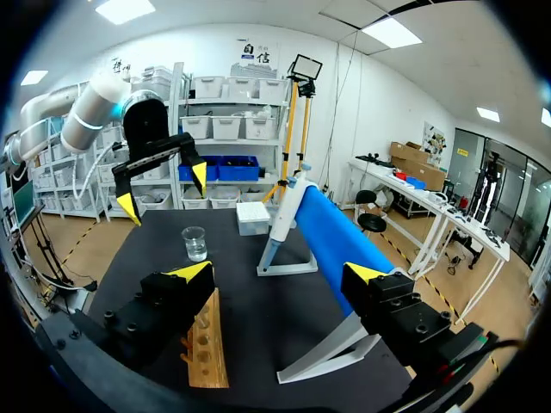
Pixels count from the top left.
The white tip box @ (254, 218) has a depth from the camera of 59 centimetres.
The z-distance from the camera to the surface at (169, 178) is 171 centimetres.
For the surface at (263, 176) versus the surface at (151, 228), closer to the camera is the surface at (151, 228).
